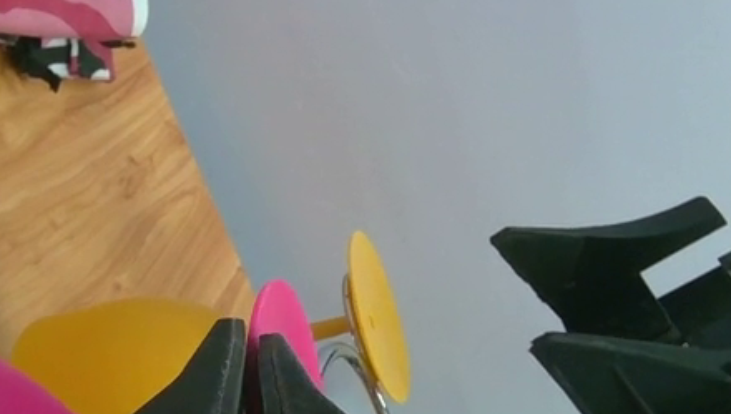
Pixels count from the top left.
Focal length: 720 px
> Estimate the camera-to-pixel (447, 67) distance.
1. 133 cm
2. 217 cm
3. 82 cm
3
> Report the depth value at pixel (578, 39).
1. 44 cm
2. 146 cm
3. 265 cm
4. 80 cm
4
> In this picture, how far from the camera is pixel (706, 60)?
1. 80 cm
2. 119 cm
1
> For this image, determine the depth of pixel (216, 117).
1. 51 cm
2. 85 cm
2
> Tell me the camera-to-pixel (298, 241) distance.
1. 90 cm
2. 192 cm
1
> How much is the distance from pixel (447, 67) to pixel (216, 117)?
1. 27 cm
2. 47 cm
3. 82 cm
1
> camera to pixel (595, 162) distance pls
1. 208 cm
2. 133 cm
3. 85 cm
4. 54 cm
3
